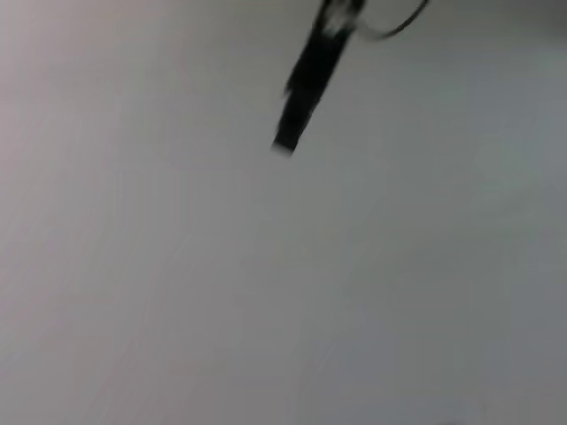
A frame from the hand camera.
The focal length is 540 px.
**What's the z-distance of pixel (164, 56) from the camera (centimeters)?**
approximately 42 cm

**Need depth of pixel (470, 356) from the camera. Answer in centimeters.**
approximately 40 cm

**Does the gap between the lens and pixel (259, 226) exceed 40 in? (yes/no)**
no

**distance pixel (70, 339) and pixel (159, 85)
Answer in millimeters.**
approximately 206 mm

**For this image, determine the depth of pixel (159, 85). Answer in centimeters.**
approximately 42 cm

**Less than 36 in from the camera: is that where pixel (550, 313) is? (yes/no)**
yes

